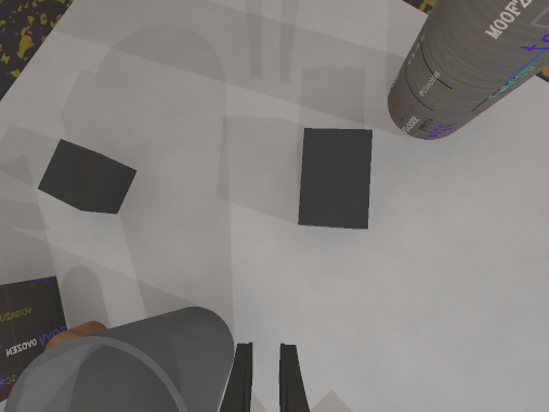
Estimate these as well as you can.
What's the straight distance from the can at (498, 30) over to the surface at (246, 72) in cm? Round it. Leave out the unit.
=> 16
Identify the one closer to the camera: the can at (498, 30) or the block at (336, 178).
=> can
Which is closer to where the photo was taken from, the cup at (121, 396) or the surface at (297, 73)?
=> cup at (121, 396)
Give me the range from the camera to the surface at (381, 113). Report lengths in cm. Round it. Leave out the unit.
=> 21
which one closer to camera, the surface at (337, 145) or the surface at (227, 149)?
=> surface at (337, 145)
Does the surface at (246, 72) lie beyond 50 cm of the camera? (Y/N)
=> N
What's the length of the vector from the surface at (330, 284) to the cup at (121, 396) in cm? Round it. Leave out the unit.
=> 14
